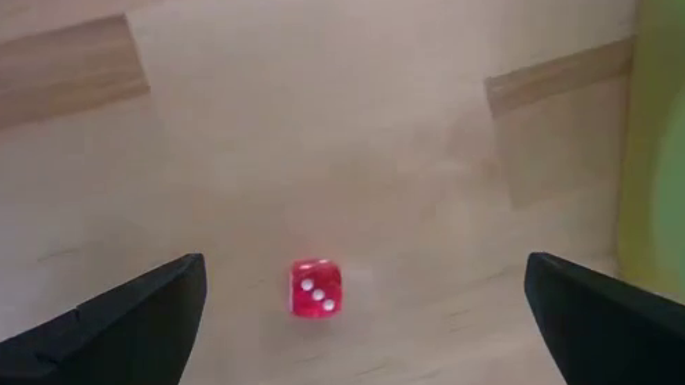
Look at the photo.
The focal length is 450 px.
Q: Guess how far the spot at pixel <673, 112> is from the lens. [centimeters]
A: ~12.7 centimeters
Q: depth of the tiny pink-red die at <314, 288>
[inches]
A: ~4.9 inches
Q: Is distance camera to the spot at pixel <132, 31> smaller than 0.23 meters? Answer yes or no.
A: Yes
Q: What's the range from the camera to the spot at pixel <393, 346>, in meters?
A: ~0.139 meters
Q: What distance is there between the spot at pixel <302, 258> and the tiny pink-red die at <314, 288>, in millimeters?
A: ~11 millimeters
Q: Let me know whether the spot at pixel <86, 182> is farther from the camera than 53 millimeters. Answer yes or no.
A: Yes
